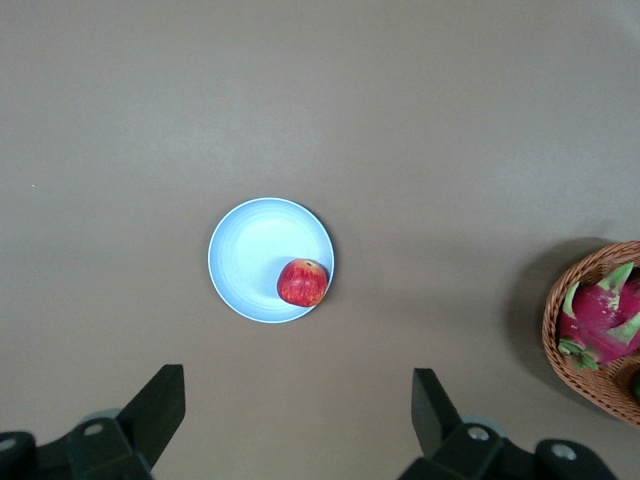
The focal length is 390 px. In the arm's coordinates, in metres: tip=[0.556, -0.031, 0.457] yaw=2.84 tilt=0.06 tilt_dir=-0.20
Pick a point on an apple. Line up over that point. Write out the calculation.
Apple: at (303, 280)
Where the gripper would land: (332, 257)
Gap right in the image ≈ -0.042 m
Gap up in the image ≈ -0.027 m
Image right, in the arm's axes = (cos(yaw), sin(yaw)) = (cos(2.84), sin(2.84)) = (-0.955, 0.297)
Image up, in the arm's axes = (-sin(yaw), cos(yaw)) = (-0.297, -0.955)
Move = gap right × image right + gap up × image up = -0.042 × (-0.955, 0.297) + (-0.027) × (-0.297, -0.955) = (0.048, 0.013) m
Target = tip + move = (0.556, -0.031) + (0.048, 0.013) = (0.604, -0.018) m
Distance to move = √(0.048² + 0.013²) = 0.050 m
Lined up to begin with (within 0.02 m)? 0.050 ≥ 0.02, so no
